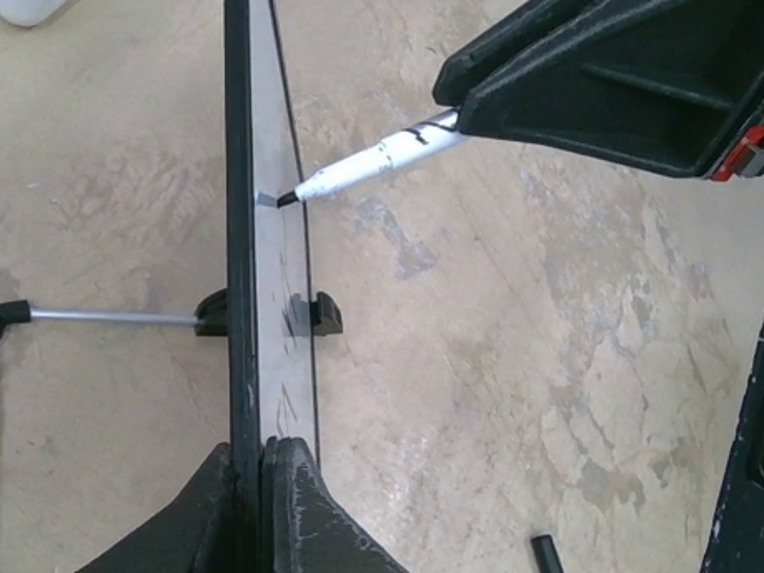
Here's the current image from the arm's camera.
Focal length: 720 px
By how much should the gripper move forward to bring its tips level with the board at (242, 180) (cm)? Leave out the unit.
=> 3.6
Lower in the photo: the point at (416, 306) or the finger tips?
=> the finger tips
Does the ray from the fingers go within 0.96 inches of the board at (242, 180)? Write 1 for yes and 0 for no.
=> 0
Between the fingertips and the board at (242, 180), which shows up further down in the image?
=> the fingertips
